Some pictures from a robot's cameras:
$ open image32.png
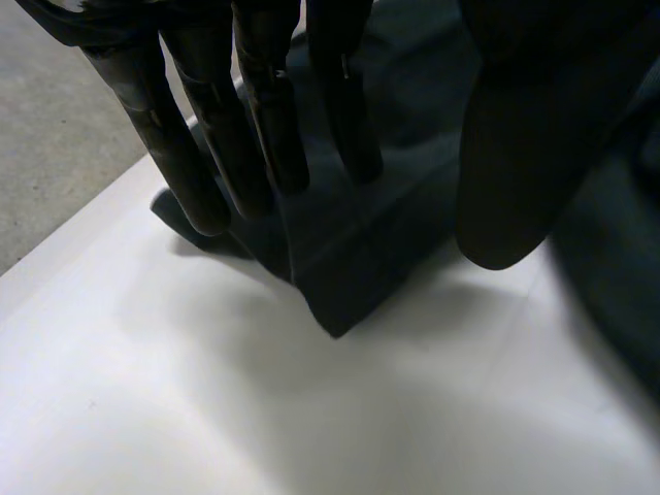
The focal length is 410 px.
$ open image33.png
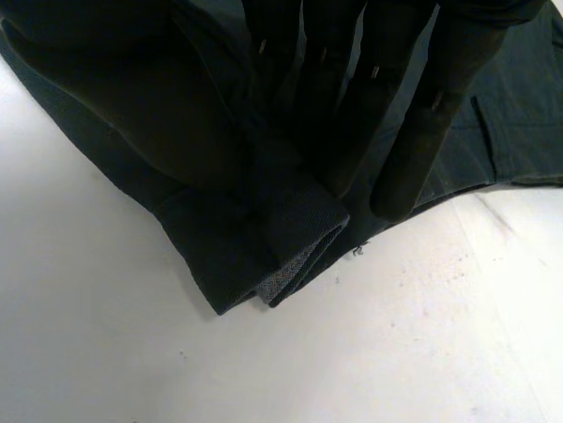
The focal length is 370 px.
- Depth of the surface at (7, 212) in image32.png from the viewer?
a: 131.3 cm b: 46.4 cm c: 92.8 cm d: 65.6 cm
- b
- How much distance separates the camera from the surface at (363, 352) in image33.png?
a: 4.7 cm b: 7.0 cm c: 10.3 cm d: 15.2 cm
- d
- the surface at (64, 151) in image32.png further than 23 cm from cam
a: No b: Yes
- b
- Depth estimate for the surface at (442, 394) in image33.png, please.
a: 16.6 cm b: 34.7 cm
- a
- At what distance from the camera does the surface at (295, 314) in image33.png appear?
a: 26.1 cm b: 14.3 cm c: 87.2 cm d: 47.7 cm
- b
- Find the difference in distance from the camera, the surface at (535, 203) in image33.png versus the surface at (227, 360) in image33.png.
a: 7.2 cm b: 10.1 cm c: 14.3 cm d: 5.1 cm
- c
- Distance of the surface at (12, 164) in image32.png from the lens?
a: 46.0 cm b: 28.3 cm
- a
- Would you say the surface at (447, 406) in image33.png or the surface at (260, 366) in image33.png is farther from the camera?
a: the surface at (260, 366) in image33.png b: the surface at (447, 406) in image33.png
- b
